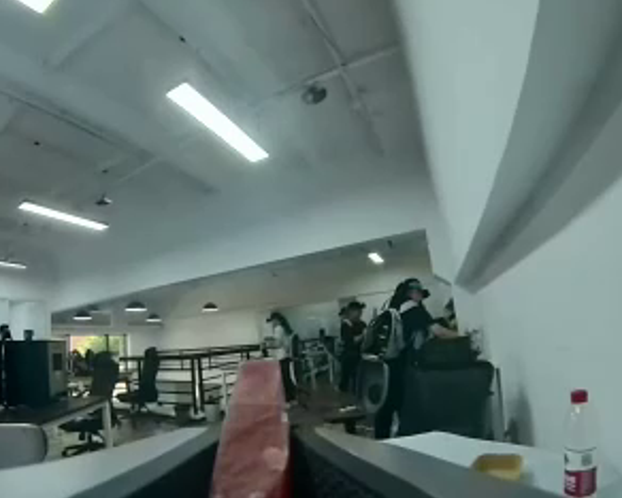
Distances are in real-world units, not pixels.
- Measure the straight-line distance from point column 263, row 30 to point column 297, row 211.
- About 2.33 m.
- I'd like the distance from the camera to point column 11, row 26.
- Looks like 1.60 m.
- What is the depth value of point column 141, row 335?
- Somewhere near 5.29 m.
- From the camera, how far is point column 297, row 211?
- Looks like 4.18 m.
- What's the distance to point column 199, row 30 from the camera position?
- 2.05 m.
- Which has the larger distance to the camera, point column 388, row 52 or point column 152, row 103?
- Point column 152, row 103, by depth.
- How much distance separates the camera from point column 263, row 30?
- I'd estimate 2.14 m.
